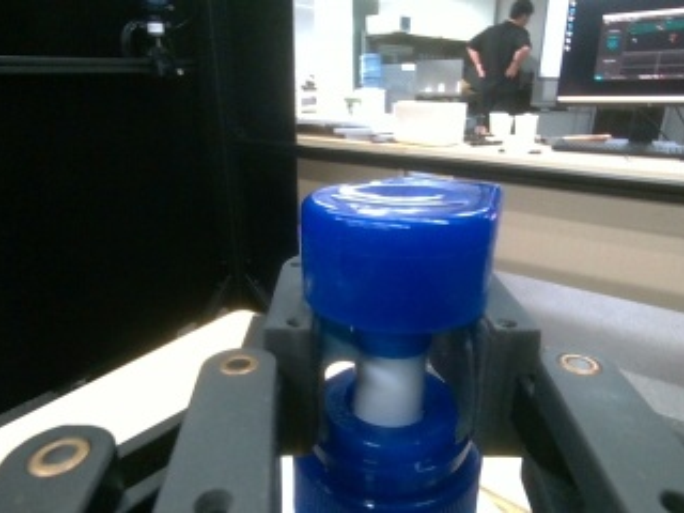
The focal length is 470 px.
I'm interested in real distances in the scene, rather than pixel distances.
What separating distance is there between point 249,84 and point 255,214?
1.418 feet

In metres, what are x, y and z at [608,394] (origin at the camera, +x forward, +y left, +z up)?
(0.066, -0.038, -0.020)

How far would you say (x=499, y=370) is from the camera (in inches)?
3.07

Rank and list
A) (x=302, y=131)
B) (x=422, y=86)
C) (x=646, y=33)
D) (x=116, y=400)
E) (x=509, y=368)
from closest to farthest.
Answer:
1. (x=509, y=368)
2. (x=116, y=400)
3. (x=646, y=33)
4. (x=302, y=131)
5. (x=422, y=86)

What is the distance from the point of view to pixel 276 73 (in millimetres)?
1418

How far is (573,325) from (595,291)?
500 millimetres

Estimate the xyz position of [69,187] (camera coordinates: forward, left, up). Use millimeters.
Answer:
(1258, 745, 190)

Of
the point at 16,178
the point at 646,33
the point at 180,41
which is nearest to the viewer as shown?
the point at 16,178

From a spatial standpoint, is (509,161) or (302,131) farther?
(302,131)

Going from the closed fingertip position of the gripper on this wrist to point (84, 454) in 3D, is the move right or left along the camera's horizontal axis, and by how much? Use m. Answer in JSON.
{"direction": "left", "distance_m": 0.040}

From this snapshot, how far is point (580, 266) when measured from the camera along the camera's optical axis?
1.517 meters

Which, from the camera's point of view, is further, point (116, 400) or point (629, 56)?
point (629, 56)

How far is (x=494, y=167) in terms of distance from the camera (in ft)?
3.731

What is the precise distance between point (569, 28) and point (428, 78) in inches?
141.73

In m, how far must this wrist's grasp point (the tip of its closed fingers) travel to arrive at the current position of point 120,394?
0.573

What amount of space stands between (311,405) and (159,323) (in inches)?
64.20

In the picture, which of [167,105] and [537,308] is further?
[537,308]

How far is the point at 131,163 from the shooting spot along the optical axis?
1384mm

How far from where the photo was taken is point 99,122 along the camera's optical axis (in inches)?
50.74

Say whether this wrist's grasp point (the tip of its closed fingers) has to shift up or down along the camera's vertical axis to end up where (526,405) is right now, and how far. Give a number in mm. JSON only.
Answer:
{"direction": "down", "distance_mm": 18}

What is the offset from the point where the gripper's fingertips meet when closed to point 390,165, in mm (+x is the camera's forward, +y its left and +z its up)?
(1169, -125, 257)

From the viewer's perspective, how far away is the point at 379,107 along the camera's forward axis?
2073 millimetres

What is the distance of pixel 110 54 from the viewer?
1.292 m

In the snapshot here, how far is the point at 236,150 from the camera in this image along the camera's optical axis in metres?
1.548

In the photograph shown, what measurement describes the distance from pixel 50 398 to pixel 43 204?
56.0cm

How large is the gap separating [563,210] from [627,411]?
1584 mm

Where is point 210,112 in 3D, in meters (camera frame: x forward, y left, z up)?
(1.485, 0.422, 0.463)
